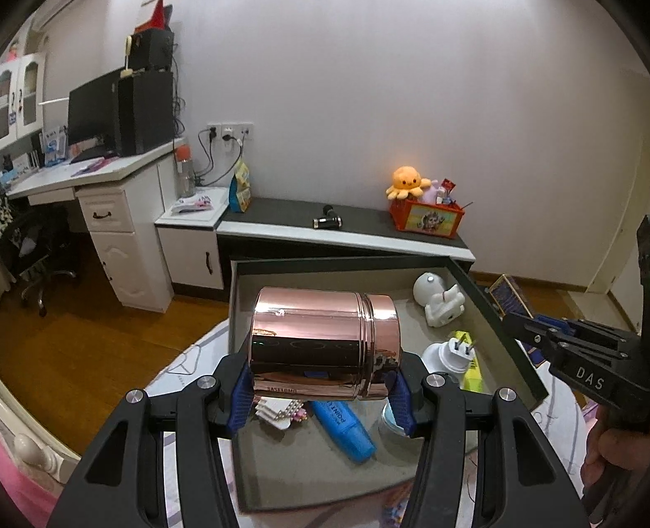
Depth of the surface at [140, 273] minus depth of the surface at [383, 337]? Report lengths in m. Reply in plain English. About 0.832 meters further away.
Depth of the surface at [216, 62] minus depth of the surface at [220, 388]? Report lengths in m. Reply in plain English. About 0.779 meters further away.
Depth of the surface at [215, 286] minus depth of the surface at [342, 460]? Report lengths in m. Reply in plain English. About 1.002 meters further away.
i need the depth for the surface at [488, 173]
Report lengths in m. Reply in plain English. It's about 1.195 meters away.
need distance the surface at [488, 173] to the surface at [220, 388]
Report lengths in m. Reply in plain English. The distance is about 1.594 meters.
